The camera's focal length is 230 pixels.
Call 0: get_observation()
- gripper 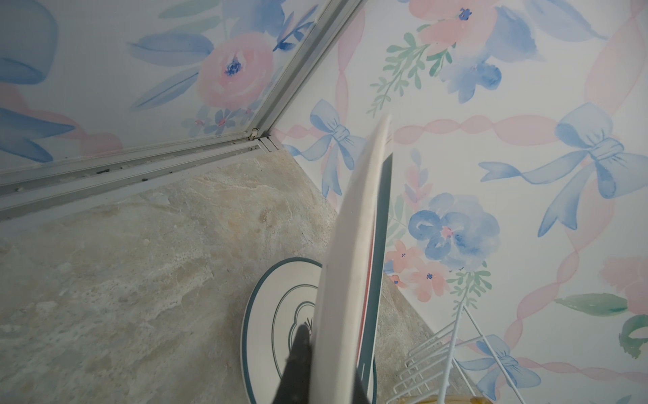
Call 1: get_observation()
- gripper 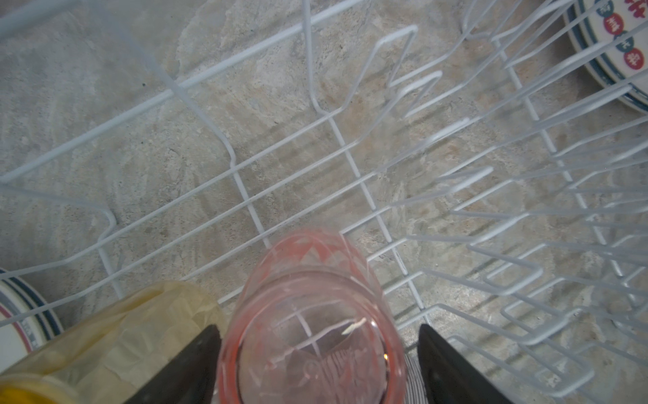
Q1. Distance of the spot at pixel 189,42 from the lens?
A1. 195 millimetres

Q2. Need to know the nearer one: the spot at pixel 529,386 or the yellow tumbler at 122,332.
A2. the yellow tumbler at 122,332

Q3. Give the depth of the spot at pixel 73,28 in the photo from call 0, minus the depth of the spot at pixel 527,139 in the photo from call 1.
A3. -40 millimetres

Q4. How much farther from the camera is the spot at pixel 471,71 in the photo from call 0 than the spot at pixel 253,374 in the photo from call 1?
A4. 266 millimetres

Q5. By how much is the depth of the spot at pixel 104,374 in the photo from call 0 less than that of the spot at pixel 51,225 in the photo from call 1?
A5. 41 millimetres

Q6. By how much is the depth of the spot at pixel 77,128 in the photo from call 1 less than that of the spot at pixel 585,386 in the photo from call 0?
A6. 250 millimetres

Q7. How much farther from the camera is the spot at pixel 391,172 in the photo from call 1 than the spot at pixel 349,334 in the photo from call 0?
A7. 128 millimetres

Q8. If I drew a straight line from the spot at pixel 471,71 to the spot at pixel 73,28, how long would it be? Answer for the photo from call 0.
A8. 448 millimetres

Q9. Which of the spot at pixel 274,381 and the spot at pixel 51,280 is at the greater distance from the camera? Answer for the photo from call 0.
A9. the spot at pixel 274,381

